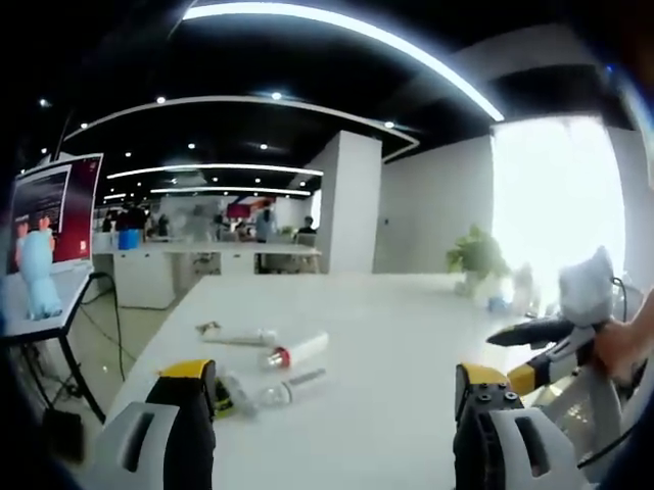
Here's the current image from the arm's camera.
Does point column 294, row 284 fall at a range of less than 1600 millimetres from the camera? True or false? True
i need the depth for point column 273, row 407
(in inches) It's roughly 10.5 inches from the lens.
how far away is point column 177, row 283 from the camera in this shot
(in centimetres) Approximately 240.7 centimetres.
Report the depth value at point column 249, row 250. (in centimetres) About 229.5 centimetres from the camera.
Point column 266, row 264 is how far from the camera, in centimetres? Close to 316.1 centimetres.
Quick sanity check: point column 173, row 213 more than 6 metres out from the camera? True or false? False
